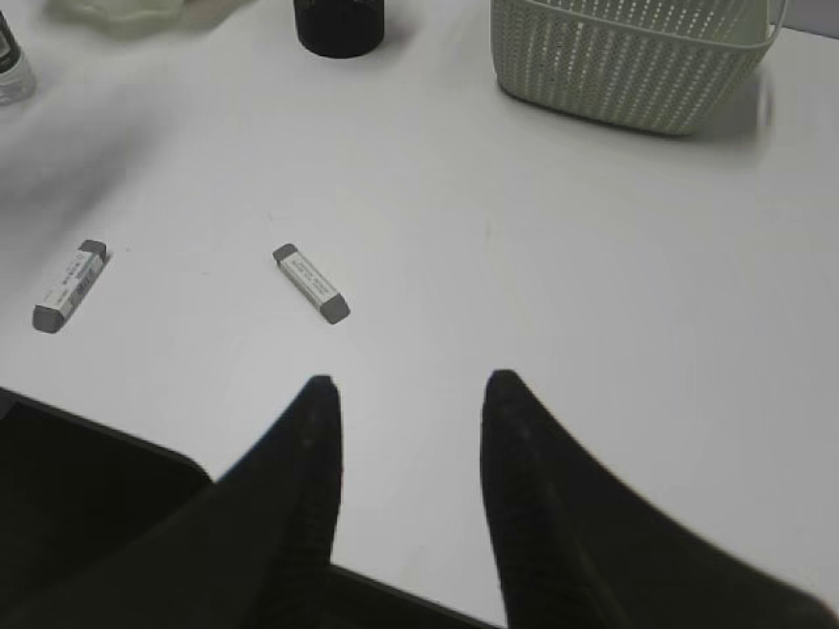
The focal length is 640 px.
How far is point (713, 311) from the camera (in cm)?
39.7
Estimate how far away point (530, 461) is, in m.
0.09
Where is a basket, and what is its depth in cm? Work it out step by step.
Position in the image: (631, 54)
Endpoints: (494, 68), (754, 68)
Size in the image = 754 − 494 = 260 px
True size ≈ 17.9 cm
Distance = focal length × true size / size in the image = 640 × 17.9 / 260 = 44.1 cm
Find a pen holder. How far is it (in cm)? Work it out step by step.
Position in the image: (337, 22)
Endpoints: (296, 29), (383, 29)
Size in the image = 383 − 296 = 87 px
True size ≈ 7.1 cm
Distance = focal length × true size / size in the image = 640 × 7.1 / 87 = 52.2 cm
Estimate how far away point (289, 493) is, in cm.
7.9
